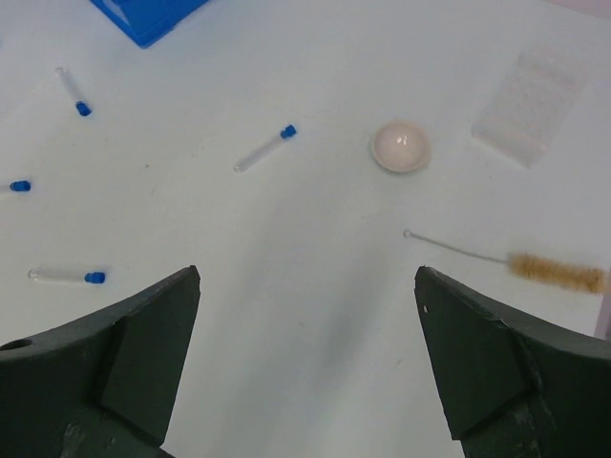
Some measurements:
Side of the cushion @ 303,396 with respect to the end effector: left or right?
This photo doesn't show any cushion.
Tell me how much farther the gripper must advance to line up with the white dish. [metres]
0.272 meters
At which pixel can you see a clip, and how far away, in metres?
I don't see the clip anywhere in the frame.
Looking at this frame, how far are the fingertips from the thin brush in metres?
0.345 meters
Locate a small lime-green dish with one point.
I don't see a small lime-green dish.
